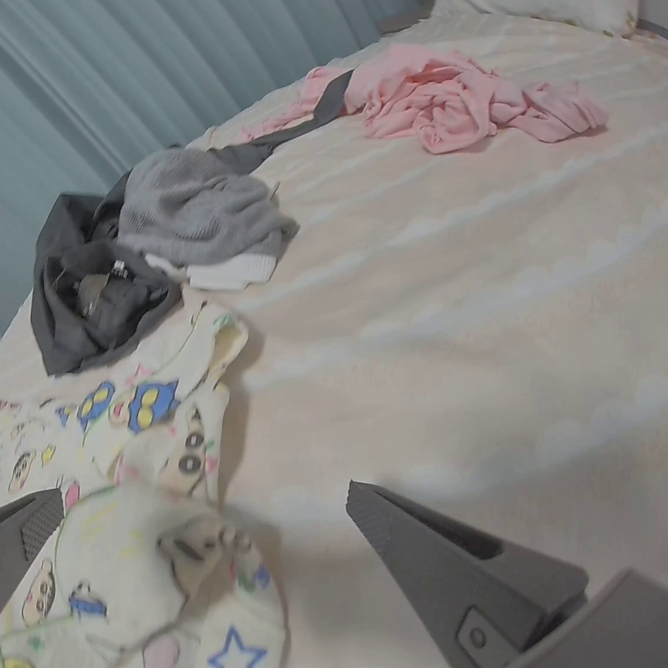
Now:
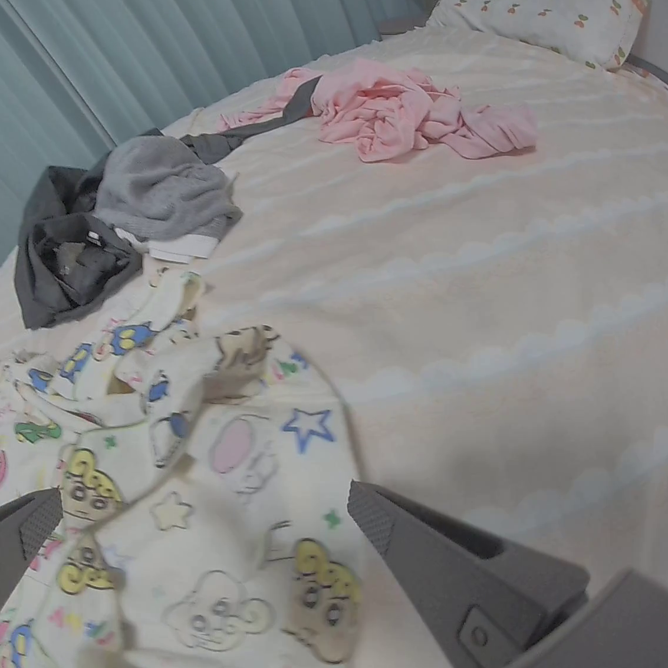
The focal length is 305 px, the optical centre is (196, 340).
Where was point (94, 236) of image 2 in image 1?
[119, 266]
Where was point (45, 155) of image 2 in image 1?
[56, 186]
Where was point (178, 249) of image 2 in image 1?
[227, 275]
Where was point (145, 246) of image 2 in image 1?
[183, 274]
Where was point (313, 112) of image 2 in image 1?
[347, 110]
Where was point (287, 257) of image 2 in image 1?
[380, 274]
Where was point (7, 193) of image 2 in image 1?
[24, 230]
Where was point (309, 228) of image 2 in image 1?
[396, 236]
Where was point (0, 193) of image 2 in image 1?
[16, 231]
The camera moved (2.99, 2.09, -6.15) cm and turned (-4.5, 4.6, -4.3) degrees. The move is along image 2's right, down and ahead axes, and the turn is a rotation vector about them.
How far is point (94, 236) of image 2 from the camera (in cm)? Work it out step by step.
Same point in image 1: (119, 266)
Lens distortion: too large to triangulate
Depth ≈ 36.5 cm
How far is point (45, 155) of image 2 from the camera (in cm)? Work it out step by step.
Same point in image 1: (56, 186)
Lens distortion: too large to triangulate
Depth ≈ 130.1 cm
